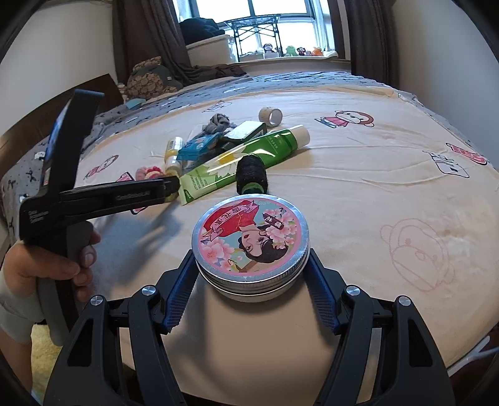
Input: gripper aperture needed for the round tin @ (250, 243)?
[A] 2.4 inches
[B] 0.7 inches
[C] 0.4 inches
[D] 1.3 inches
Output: [A] 2.4 inches
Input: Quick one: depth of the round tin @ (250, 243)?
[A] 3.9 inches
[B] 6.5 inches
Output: [A] 3.9 inches
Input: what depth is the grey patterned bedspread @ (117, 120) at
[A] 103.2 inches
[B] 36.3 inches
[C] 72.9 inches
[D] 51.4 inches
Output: [B] 36.3 inches
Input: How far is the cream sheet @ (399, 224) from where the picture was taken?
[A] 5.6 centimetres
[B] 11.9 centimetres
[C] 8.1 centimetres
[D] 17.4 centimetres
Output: [B] 11.9 centimetres
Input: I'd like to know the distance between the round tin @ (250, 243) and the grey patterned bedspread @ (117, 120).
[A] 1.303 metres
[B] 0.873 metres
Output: [A] 1.303 metres
